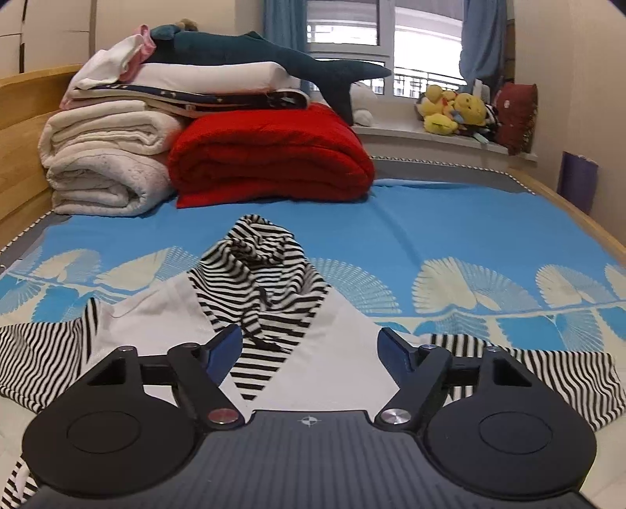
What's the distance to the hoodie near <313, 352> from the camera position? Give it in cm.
around 37.7 cm
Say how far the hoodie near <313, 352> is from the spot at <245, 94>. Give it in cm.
around 72.4 cm
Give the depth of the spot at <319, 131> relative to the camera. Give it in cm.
around 70.0 cm
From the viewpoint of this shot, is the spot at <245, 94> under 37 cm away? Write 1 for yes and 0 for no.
0
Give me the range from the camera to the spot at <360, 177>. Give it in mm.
around 765 mm
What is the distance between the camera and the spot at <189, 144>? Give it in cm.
around 68.5 cm
